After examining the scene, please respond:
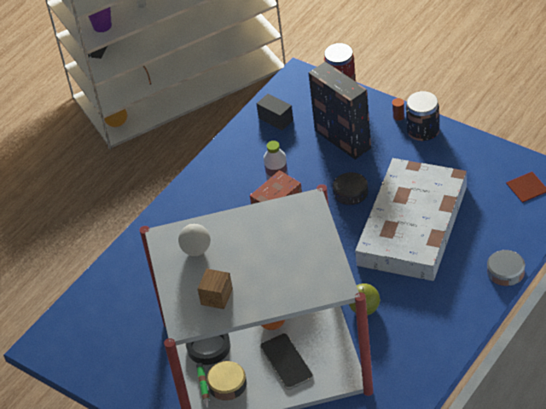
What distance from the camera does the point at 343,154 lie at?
353.7 cm

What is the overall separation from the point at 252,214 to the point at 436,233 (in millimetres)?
504

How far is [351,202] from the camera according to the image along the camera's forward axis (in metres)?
3.404

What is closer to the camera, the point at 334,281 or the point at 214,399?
the point at 334,281

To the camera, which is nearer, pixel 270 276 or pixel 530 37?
pixel 270 276

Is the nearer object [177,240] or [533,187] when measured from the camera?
[177,240]

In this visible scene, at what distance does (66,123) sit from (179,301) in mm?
2120

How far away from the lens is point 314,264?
2.869 meters

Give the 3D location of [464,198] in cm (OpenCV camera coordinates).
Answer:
(46.3, -1.3, 339.3)

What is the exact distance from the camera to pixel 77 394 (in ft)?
10.205

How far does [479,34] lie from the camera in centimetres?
494.0

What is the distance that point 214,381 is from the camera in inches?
119.51

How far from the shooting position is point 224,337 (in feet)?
10.262

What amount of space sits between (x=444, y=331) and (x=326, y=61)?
836 millimetres

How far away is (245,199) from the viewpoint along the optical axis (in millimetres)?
3464

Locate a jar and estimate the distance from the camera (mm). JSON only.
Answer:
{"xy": [422, 116], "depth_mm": 3478}

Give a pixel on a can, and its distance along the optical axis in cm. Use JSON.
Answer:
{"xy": [350, 188], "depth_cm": 340.6}

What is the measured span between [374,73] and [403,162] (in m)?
1.476

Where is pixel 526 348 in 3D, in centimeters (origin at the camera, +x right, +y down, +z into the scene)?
(48.8, 27.8, 270.0)
